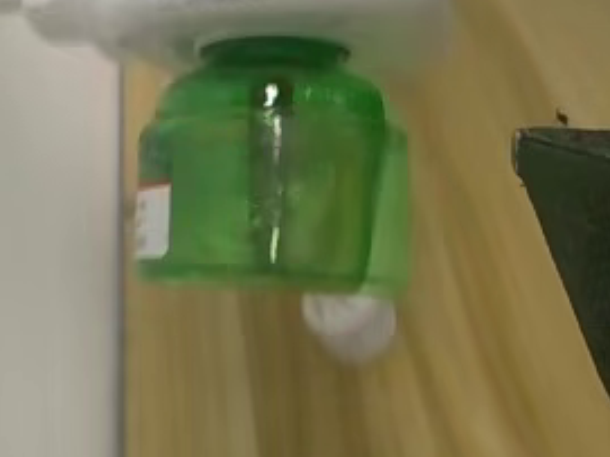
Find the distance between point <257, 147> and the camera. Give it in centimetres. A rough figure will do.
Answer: Roughly 11cm.
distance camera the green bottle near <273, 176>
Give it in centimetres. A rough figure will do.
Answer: Roughly 11cm.
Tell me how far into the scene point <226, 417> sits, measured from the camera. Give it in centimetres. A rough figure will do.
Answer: Roughly 31cm.
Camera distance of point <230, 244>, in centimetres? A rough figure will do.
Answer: Roughly 11cm.
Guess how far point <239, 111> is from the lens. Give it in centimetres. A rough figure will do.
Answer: Roughly 11cm.
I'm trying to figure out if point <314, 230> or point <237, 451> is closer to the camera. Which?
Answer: Point <314, 230>.
